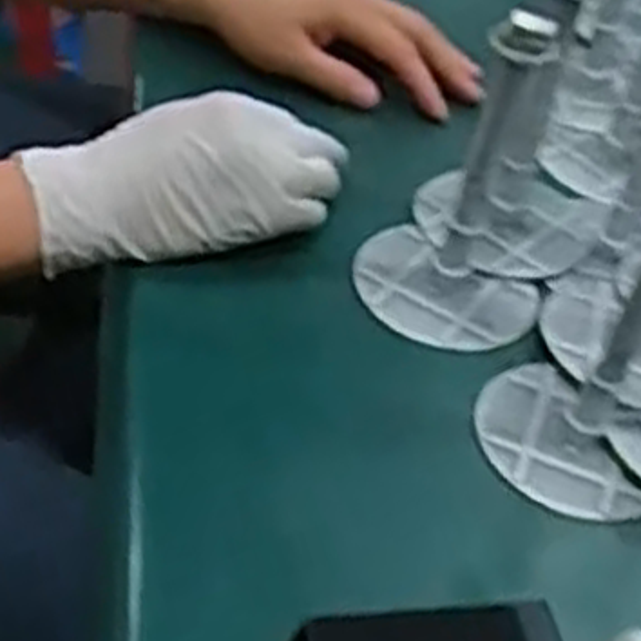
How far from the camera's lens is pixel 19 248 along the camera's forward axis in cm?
65.5

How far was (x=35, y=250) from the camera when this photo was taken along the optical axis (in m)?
0.66

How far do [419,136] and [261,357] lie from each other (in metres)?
0.22

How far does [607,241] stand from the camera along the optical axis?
0.75 m

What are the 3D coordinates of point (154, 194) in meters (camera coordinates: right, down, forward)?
(-0.084, -0.064, 0.681)

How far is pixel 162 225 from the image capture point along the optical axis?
0.69m

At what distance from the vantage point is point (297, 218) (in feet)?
2.35

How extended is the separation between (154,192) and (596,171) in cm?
29.5

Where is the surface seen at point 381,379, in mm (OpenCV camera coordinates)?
(29, 28, 657)

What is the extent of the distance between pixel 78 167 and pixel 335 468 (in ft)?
0.69

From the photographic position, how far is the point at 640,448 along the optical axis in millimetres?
646

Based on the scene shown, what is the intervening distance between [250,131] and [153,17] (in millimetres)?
235

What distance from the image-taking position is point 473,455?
63.2cm

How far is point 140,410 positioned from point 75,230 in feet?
0.35

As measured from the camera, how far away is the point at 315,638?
0.49 metres

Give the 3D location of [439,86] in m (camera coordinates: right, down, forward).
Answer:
(0.071, -0.141, 0.834)

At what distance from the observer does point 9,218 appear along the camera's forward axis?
0.65 m

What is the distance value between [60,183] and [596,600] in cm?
32.9
